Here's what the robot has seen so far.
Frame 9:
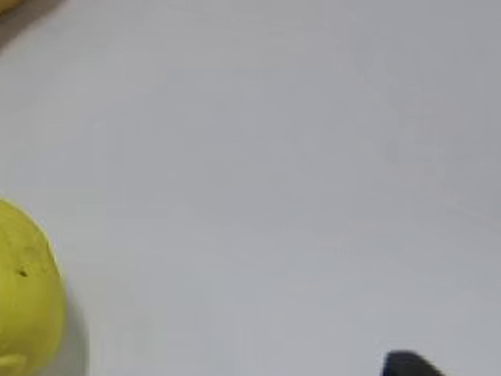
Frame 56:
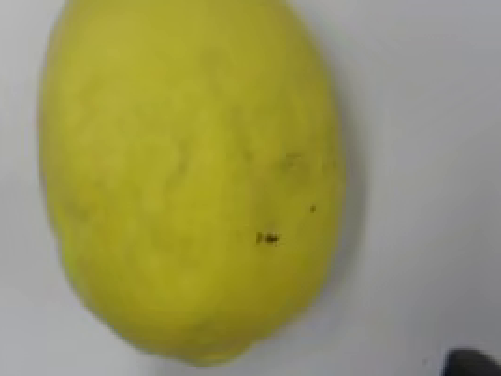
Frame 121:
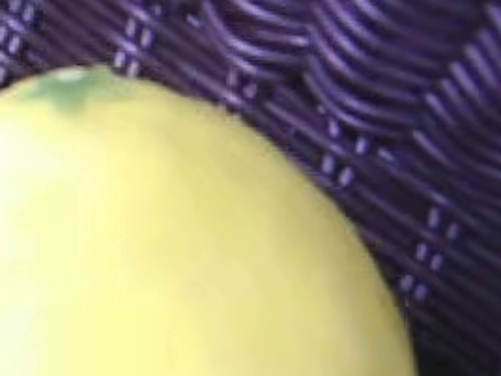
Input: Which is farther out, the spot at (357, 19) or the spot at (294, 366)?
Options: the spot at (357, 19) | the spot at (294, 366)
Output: the spot at (357, 19)
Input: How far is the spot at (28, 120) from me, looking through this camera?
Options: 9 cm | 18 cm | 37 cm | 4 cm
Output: 9 cm
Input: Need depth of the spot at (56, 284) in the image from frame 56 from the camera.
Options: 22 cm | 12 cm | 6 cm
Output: 22 cm
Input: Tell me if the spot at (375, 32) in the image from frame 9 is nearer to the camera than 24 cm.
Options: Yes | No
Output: No
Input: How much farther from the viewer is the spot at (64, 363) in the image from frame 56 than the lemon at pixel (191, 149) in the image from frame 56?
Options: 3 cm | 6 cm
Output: 6 cm
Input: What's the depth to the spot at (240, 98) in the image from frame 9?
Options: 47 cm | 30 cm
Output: 47 cm
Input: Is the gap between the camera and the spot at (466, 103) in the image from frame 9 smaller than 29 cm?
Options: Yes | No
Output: No
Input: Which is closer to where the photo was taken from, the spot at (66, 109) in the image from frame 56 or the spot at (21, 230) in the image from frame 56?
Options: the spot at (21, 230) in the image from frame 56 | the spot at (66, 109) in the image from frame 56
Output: the spot at (66, 109) in the image from frame 56
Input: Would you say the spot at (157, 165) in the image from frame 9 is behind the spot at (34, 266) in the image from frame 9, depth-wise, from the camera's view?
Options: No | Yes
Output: Yes
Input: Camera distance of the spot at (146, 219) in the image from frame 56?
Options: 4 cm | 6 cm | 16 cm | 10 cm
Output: 16 cm
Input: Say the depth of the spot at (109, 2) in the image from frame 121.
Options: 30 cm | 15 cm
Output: 15 cm
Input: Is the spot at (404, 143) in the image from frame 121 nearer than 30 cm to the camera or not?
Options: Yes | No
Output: Yes
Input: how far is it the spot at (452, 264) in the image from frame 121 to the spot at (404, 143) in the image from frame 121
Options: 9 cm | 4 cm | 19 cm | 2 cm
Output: 2 cm
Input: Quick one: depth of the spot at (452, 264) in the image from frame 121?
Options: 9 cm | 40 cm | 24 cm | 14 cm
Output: 14 cm
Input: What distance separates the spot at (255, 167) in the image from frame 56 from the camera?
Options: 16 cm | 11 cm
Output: 16 cm
